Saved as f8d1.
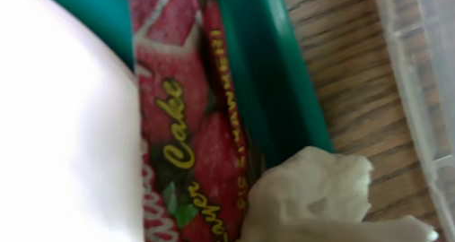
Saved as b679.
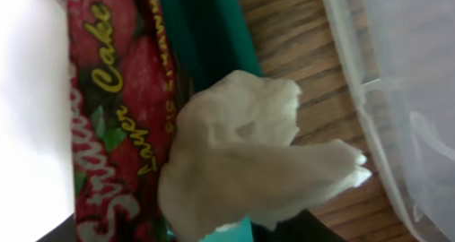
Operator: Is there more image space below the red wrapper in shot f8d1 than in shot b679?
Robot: No.
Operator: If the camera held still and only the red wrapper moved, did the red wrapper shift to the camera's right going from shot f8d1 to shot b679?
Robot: No.
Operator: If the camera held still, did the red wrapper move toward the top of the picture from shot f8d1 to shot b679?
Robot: Yes.
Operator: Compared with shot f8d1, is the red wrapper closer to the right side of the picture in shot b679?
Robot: No.
